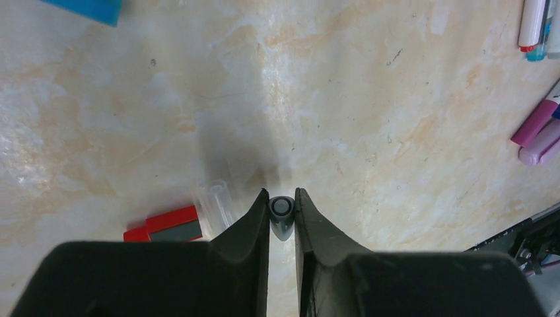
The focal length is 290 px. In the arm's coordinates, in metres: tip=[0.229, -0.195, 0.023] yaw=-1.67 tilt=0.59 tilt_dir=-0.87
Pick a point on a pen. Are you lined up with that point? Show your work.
Pen: pixel (539, 117)
Where the gripper would land: (275, 184)
Gap right in the image ≈ 0.235 m
Gap up in the image ≈ 0.010 m
Image right, in the arm's axes = (cos(yaw), sin(yaw)) = (cos(-1.67), sin(-1.67)) = (-0.099, -0.995)
Image up, in the arm's axes = (-sin(yaw), cos(yaw)) = (0.995, -0.099)
Move = gap right · image right + gap up · image up = 0.235 · (-0.099, -0.995) + 0.010 · (0.995, -0.099) = (-0.013, -0.235) m
Goal = tip + move = (0.229, -0.195) + (-0.013, -0.235) = (0.216, -0.430) m
Distance to move = √((-0.013)² + (-0.235)²) = 0.235 m
Lined up (within 0.02 m)? 0.235 ≥ 0.02, so no
